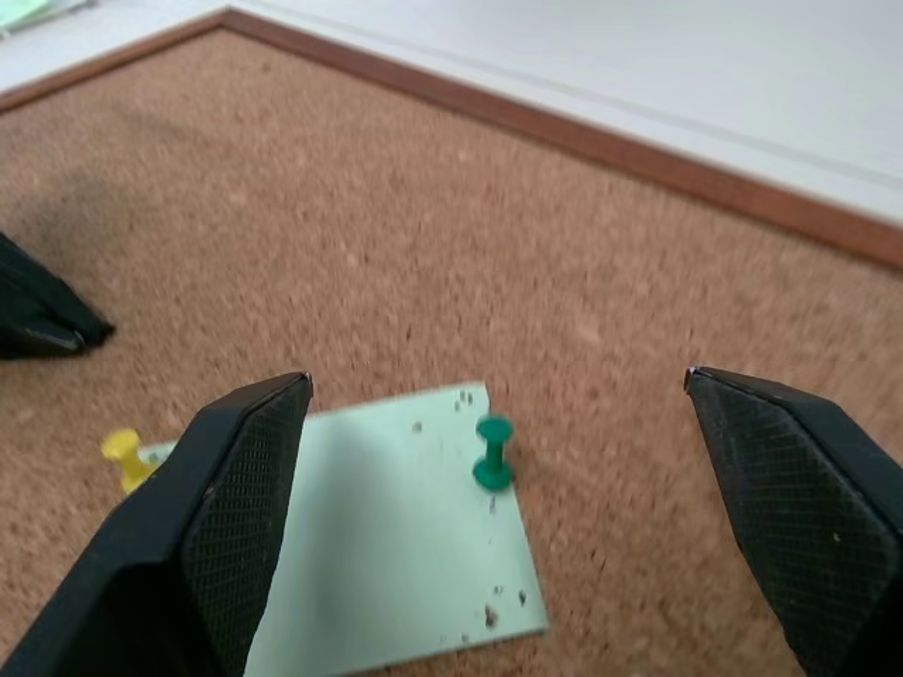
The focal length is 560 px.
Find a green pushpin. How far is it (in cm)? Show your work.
Location: (494, 453)
Edge pixels: (493, 415), (493, 492)
Apparent span = 492 − 415 = 77 px
Physical span ≈ 1.5 cm
Depth = focal length × physical span / apparent span = 560 × 1.5 / 77 = 10.9 cm
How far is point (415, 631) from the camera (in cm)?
9.0
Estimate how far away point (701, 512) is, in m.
0.100
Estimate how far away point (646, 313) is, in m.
0.133
